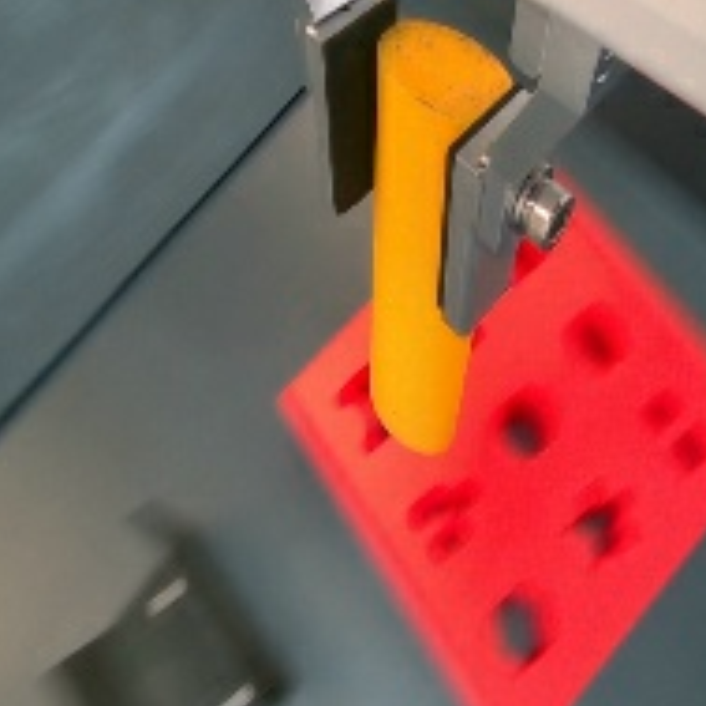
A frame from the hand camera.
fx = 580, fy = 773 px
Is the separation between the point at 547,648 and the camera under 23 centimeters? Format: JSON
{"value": false}
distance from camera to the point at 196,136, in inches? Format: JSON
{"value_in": 20.3}
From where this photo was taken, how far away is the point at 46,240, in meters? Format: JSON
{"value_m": 0.483}
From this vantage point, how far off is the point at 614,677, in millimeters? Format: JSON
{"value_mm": 369}
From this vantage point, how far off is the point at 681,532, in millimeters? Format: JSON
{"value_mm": 343}
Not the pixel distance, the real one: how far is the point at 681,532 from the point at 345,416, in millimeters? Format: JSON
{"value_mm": 218}
